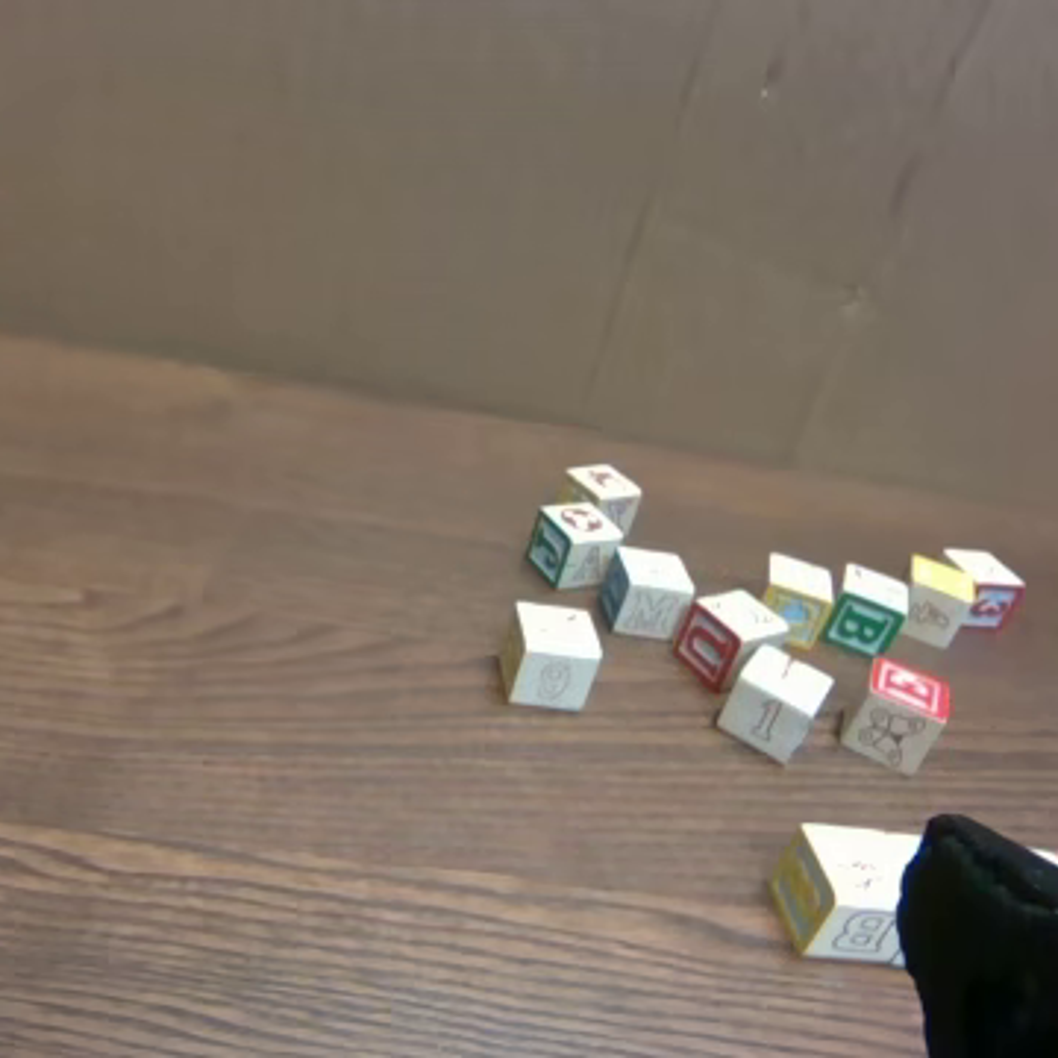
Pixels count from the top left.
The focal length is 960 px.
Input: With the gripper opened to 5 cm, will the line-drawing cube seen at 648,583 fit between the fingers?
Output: yes
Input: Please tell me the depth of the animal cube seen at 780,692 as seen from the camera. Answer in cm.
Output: About 36.7 cm.
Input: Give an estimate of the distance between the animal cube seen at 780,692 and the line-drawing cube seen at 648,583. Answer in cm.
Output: Around 7.4 cm.
